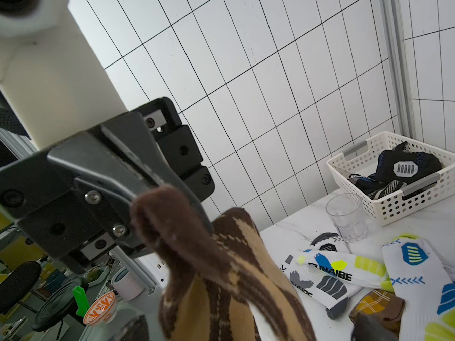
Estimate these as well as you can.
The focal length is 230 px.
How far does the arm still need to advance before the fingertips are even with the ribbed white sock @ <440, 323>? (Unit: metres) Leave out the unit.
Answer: 0.168
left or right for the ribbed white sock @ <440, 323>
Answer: right
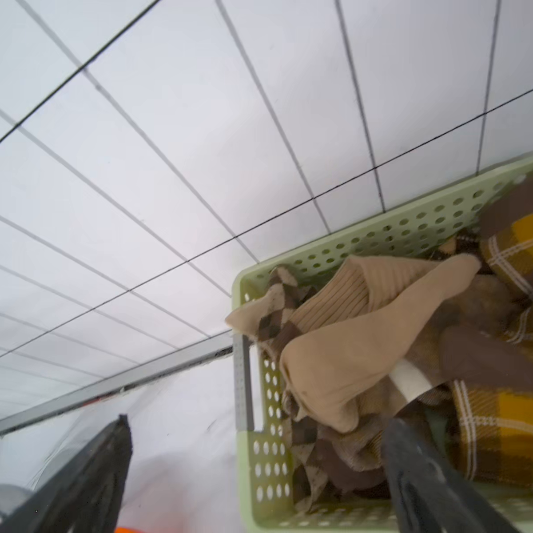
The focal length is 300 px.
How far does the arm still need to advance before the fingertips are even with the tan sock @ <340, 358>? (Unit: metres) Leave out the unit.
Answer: 0.107
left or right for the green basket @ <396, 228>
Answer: right
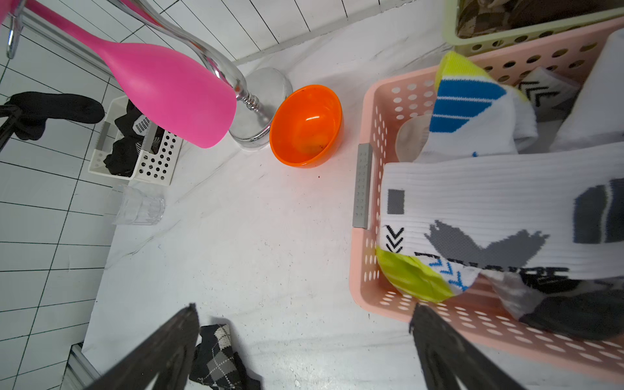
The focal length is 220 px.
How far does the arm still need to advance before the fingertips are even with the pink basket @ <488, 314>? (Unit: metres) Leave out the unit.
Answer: 0.068
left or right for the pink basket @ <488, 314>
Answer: right
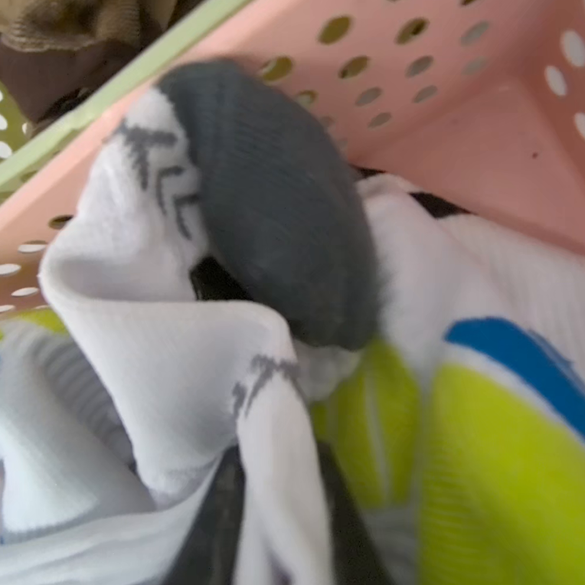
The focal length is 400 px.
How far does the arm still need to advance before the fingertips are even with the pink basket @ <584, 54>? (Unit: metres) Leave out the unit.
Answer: 0.043
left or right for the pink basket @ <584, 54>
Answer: right
